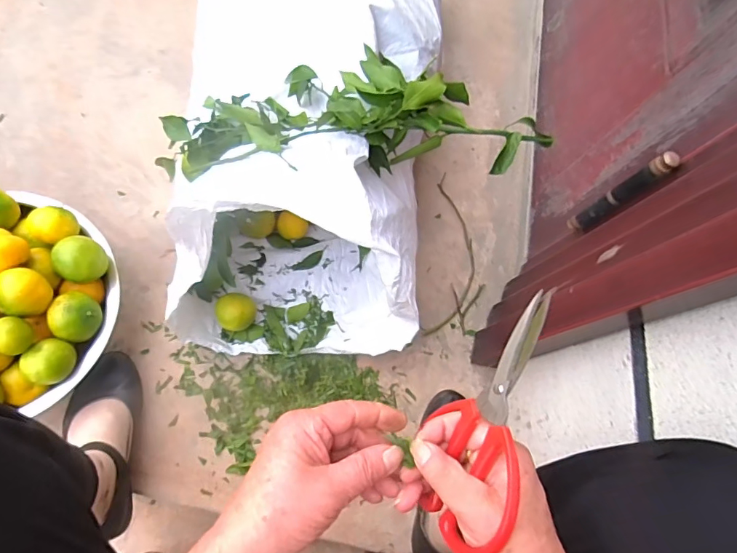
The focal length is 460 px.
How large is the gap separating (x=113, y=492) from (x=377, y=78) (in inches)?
23.35

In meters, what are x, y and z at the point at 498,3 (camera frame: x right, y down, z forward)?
(0.298, -0.641, 1.107)

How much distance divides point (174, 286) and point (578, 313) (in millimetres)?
507

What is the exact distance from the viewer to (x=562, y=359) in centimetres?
64.7

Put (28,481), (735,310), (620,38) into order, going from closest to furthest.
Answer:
(28,481)
(735,310)
(620,38)

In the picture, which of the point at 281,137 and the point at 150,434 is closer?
the point at 281,137

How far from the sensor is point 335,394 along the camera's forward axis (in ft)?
2.319

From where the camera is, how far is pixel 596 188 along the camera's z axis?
70.2 centimetres

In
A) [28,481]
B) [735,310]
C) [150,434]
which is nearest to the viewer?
[28,481]

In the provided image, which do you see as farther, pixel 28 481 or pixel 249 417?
pixel 249 417

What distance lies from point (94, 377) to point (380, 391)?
0.424 meters

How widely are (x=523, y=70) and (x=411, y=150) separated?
606 millimetres

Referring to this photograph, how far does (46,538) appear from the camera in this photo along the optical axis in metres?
0.251

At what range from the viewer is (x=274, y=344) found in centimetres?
70.5

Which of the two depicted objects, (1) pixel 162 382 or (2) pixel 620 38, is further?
(2) pixel 620 38

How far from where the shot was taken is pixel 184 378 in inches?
26.30

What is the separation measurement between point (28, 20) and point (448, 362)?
103.0cm

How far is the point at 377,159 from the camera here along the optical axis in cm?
61.8

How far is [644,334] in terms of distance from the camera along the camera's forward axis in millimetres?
524

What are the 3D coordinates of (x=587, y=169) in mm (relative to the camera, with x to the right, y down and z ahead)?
(331, -164, 735)

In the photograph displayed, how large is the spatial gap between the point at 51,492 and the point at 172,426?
388 mm

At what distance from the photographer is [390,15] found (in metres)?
0.607

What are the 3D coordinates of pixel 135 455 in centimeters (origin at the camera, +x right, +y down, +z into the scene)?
(-32.8, 25.2, 61.4)
